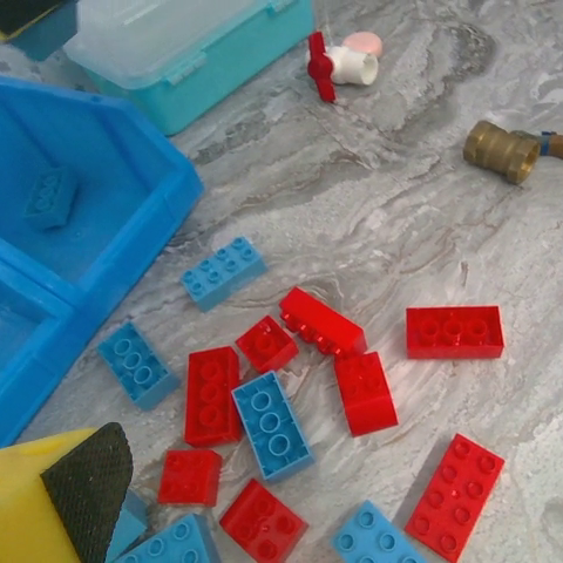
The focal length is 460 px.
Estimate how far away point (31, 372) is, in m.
0.31
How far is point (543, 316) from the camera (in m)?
0.33
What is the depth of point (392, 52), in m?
0.54
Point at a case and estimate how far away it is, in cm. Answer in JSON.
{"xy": [183, 40], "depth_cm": 45.7}
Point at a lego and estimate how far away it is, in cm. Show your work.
Position in the image: (455, 331)
Edges: (406, 334), (502, 331)
Size in pixels = √((502 − 406)² + (334 − 331)²) = 96 px
Actual size ≈ 6.4 cm
Distance from the camera = focal length × actual size ÷ size in pixels = 460 × 6.4 ÷ 96 = 30.7 cm
